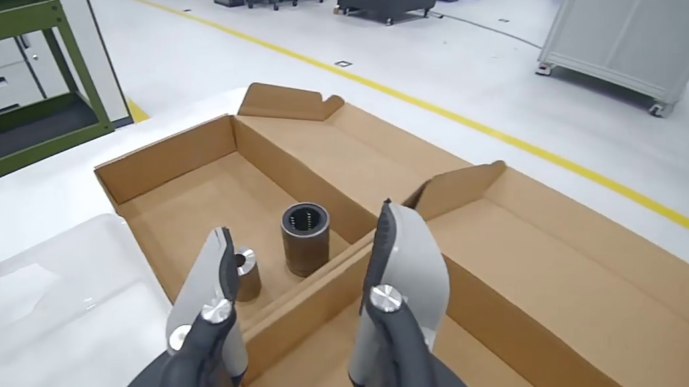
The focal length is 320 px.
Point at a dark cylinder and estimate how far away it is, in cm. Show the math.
Position in the image: (304, 238)
Endpoints: (282, 239), (329, 239)
Size in pixels = 329 - 282 = 47 px
Actual size ≈ 4.8 cm
Depth = focal length × actual size / size in pixels = 320 × 4.8 / 47 = 32.7 cm
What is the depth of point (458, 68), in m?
2.47
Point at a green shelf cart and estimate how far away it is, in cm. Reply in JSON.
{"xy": [30, 133], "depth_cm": 98.0}
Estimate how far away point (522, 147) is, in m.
1.67
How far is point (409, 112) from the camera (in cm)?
192.8
